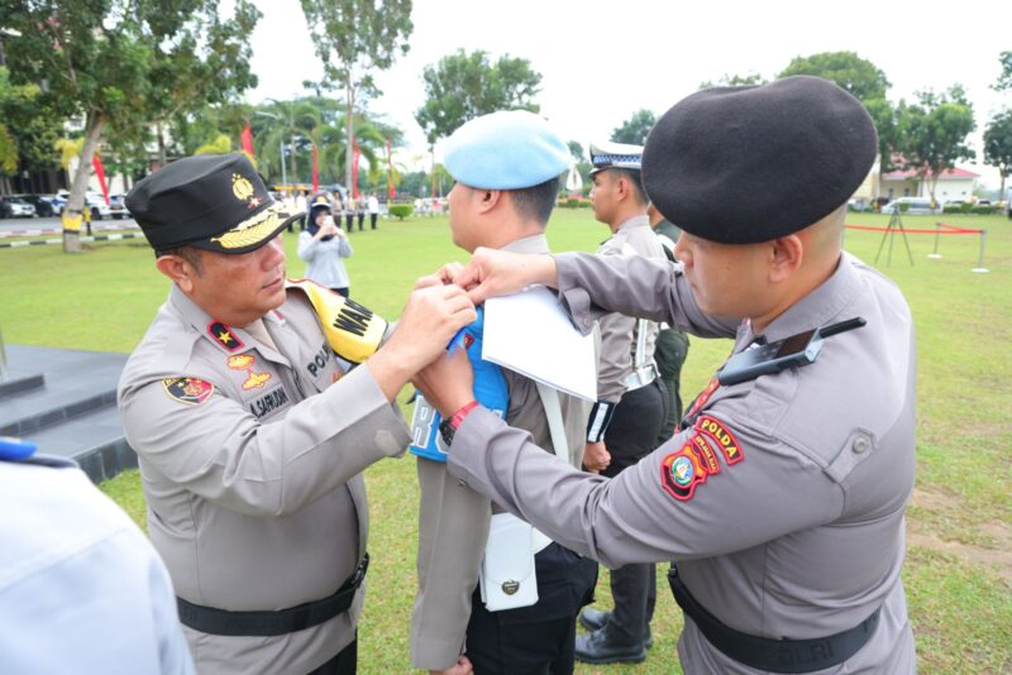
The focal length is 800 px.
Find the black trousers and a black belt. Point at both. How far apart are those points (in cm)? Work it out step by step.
Black trousers: at (628, 453), depth ≈ 268.8 cm
Black belt: at (277, 617), depth ≈ 158.5 cm
Gap across the image ≈ 88.4 cm
Depth gap = 268.8 - 158.5 = 110.3 cm
Distance = √(gap across the image² + depth gap²) = √(88.4² + 110.3²) = 141.4 cm
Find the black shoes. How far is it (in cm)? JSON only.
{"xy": [606, 650], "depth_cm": 247.1}
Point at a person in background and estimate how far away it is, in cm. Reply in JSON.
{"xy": [621, 401], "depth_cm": 265.2}
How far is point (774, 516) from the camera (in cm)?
114.1
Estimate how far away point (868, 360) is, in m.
1.185
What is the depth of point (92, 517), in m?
0.812
